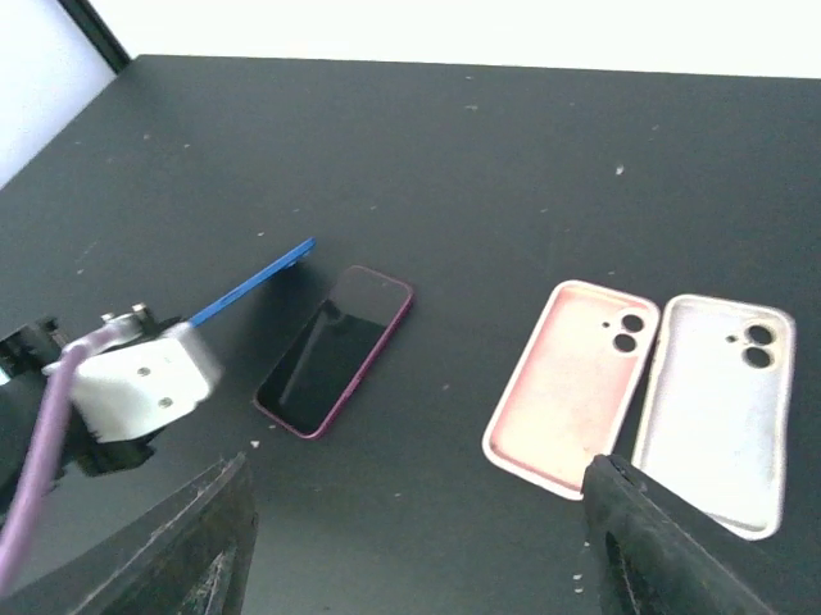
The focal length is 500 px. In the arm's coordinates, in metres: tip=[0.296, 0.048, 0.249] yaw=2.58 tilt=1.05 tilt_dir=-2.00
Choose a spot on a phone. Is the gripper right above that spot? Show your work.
Phone: at (309, 385)
Spot straight below the gripper: (510, 589)
Error right in the picture ≈ -0.141 m
Error up in the picture ≈ 0.143 m
Picture right, in the arm's axes = (cos(yaw), sin(yaw)) = (cos(2.58), sin(2.58)) = (-0.846, 0.533)
Picture up, in the arm's axes = (-sin(yaw), cos(yaw)) = (-0.533, -0.846)
Move = error right · picture right + error up · picture up = -0.141 · (-0.846, 0.533) + 0.143 · (-0.533, -0.846) = (0.043, -0.196) m
Goal = tip + move = (0.296, 0.048) + (0.043, -0.196) = (0.339, -0.148) m
Length of the move = √(0.043² + (-0.196)²) = 0.201 m
Lined up (within 0.02 m)? 0.201 ≥ 0.02, so no
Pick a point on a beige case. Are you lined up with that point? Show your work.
Beige case: at (711, 442)
Spot straight below the gripper: (510, 589)
Error right in the picture ≈ 0.130 m
Error up in the picture ≈ 0.077 m
Picture right, in the arm's axes = (cos(yaw), sin(yaw)) = (cos(2.58), sin(2.58)) = (-0.846, 0.533)
Picture up, in the arm's axes = (-sin(yaw), cos(yaw)) = (-0.533, -0.846)
Move = error right · picture right + error up · picture up = 0.130 · (-0.846, 0.533) + 0.077 · (-0.533, -0.846) = (-0.151, 0.004) m
Goal = tip + move = (0.296, 0.048) + (-0.151, 0.004) = (0.145, 0.052) m
Length of the move = √((-0.151)² + 0.004²) = 0.151 m
Lined up (within 0.02 m)? 0.151 ≥ 0.02, so no
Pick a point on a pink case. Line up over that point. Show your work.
Pink case: at (403, 310)
Spot straight below the gripper: (510, 589)
Error right in the picture ≈ -0.064 m
Error up in the picture ≈ 0.200 m
Picture right, in the arm's axes = (cos(yaw), sin(yaw)) = (cos(2.58), sin(2.58)) = (-0.846, 0.533)
Picture up, in the arm's axes = (-sin(yaw), cos(yaw)) = (-0.533, -0.846)
Move = error right · picture right + error up · picture up = -0.064 · (-0.846, 0.533) + 0.200 · (-0.533, -0.846) = (-0.052, -0.203) m
Goal = tip + move = (0.296, 0.048) + (-0.052, -0.203) = (0.244, -0.155) m
Length of the move = √((-0.052)² + (-0.203)²) = 0.210 m
Lined up to begin with (within 0.02 m)? 0.210 ≥ 0.02, so no
